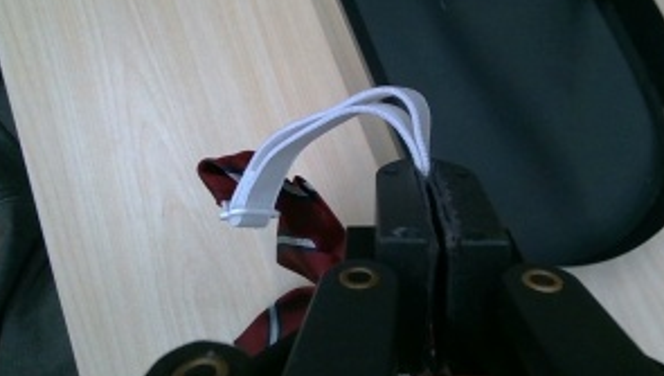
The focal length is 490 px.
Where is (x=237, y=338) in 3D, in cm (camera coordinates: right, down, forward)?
(-4.7, 7.6, 25.8)

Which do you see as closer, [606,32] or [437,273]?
[437,273]

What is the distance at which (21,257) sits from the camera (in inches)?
14.47

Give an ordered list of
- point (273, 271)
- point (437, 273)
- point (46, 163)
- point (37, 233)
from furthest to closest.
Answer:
1. point (37, 233)
2. point (46, 163)
3. point (273, 271)
4. point (437, 273)

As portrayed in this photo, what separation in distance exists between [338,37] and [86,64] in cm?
14.9

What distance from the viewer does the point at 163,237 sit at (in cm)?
27.4

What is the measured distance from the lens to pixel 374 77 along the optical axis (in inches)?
10.85

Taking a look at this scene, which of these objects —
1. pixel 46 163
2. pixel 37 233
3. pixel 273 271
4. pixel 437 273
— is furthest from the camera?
pixel 37 233

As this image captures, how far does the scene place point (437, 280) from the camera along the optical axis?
81 mm

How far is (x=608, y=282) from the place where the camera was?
0.25 m

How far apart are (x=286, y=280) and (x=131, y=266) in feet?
0.27

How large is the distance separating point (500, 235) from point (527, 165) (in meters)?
0.20

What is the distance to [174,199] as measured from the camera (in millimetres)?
277

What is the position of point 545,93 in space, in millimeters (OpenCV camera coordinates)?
(121, -54, 266)

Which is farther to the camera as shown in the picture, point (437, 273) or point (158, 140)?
point (158, 140)

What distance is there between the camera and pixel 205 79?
0.29 meters

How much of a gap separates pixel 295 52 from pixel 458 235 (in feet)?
0.76

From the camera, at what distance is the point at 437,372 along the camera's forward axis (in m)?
0.08

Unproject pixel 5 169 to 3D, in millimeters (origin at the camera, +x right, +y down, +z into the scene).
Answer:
(-238, -14, 377)

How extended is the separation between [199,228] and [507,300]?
227 mm

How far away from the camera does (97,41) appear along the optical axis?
0.30m

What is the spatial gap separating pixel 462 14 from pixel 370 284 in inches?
9.80
